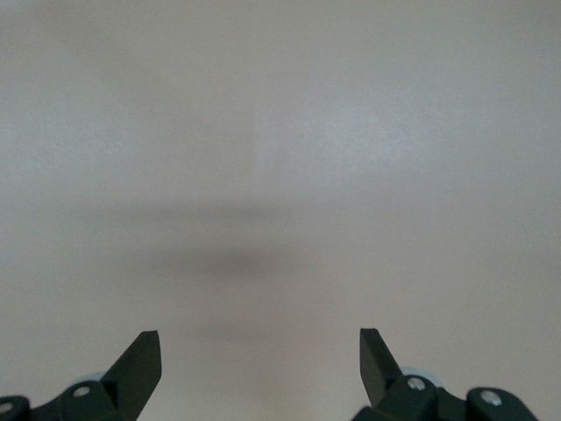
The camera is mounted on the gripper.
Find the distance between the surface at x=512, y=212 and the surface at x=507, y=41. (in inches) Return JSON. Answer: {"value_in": 10.7}
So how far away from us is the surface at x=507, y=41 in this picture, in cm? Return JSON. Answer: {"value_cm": 52.6}
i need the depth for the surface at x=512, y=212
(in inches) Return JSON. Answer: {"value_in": 22.1}
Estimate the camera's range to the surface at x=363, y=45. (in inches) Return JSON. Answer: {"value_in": 21.3}
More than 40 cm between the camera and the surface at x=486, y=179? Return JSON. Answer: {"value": true}
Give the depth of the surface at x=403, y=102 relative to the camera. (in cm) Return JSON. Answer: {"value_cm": 54.8}
